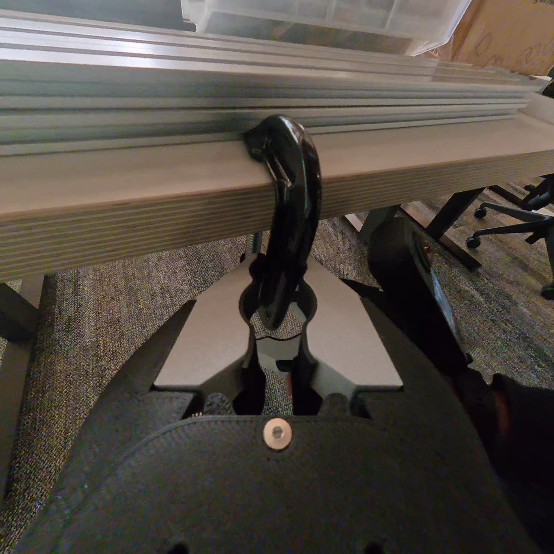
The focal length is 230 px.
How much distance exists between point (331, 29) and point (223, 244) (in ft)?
2.785

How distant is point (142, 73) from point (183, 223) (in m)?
0.066

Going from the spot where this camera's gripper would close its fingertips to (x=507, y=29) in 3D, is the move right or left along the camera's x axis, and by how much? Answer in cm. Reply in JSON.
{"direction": "right", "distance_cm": 41.6}

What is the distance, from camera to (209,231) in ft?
0.388

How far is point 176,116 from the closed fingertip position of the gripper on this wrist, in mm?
89

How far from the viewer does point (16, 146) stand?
0.097 metres

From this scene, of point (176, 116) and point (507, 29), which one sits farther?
point (507, 29)

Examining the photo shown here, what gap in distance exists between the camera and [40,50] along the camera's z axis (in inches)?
3.70

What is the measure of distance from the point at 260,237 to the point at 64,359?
841mm

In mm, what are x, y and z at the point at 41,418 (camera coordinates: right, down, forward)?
(-602, 362, 593)

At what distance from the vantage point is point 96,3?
17.4cm

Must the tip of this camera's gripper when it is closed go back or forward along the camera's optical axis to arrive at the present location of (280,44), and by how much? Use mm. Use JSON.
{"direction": "forward", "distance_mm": 34}

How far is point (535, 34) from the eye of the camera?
44.9 centimetres

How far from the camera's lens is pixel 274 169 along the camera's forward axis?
0.108 meters

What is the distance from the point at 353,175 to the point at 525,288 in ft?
5.115

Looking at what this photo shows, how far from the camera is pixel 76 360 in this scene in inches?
27.06

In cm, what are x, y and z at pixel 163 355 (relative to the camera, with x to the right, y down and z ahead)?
(-3.5, 2.4, 7.2)

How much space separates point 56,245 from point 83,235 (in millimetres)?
10

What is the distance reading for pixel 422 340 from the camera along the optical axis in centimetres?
15.4

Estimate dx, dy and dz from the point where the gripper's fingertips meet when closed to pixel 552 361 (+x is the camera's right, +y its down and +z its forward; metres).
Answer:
(1.077, 0.347, 0.755)

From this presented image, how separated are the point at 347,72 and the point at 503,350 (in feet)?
3.948

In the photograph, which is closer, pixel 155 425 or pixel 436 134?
pixel 155 425

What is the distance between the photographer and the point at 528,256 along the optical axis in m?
1.321

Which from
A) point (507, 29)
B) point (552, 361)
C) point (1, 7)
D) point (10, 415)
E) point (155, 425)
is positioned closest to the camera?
point (155, 425)

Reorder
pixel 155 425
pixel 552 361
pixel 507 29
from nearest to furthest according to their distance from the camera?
pixel 155 425 < pixel 507 29 < pixel 552 361

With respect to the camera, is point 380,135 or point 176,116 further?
point 380,135

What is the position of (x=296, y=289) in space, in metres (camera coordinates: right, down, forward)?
(0.011, 0.007, 0.125)
